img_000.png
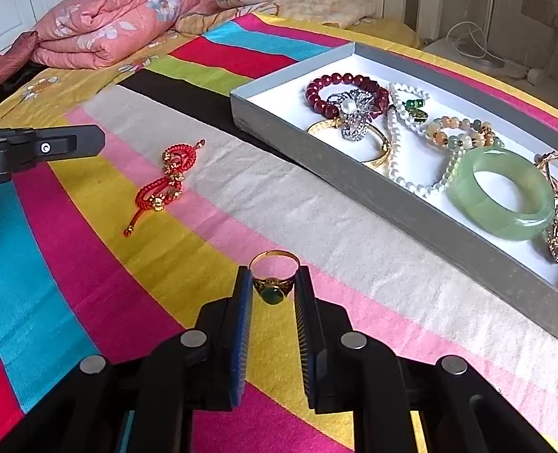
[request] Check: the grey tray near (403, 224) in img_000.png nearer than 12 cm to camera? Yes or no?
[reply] no
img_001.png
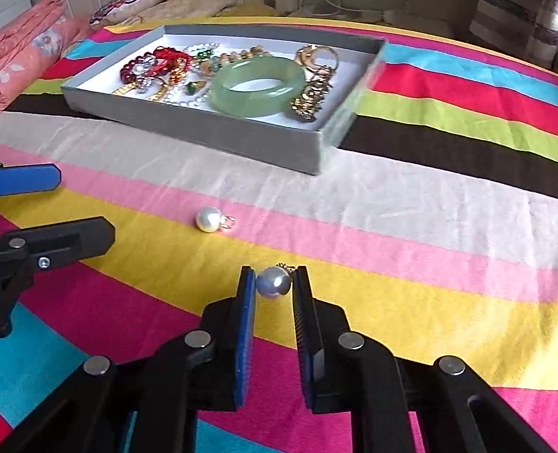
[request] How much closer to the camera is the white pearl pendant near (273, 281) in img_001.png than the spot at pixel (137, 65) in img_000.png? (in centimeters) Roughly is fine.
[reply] 68 cm
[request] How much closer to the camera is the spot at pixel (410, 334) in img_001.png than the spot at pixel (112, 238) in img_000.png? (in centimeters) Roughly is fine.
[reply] 7 cm
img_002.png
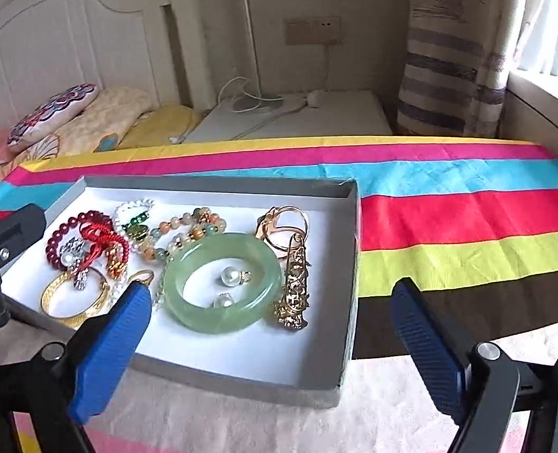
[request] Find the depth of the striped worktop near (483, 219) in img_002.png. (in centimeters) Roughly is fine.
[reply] approximately 24 cm
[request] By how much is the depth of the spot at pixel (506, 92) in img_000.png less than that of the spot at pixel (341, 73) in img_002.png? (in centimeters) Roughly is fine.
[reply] 64 cm
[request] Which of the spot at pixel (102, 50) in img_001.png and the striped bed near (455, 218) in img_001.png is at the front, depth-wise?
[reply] the striped bed near (455, 218) in img_001.png
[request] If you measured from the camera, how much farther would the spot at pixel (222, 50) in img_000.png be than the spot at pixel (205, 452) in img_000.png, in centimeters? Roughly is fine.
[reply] approximately 27 cm
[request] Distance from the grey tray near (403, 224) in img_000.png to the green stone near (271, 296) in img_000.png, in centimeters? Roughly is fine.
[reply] approximately 9 cm
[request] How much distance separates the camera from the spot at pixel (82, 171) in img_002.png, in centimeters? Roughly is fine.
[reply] approximately 40 cm
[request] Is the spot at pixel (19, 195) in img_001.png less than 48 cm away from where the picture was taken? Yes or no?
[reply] yes
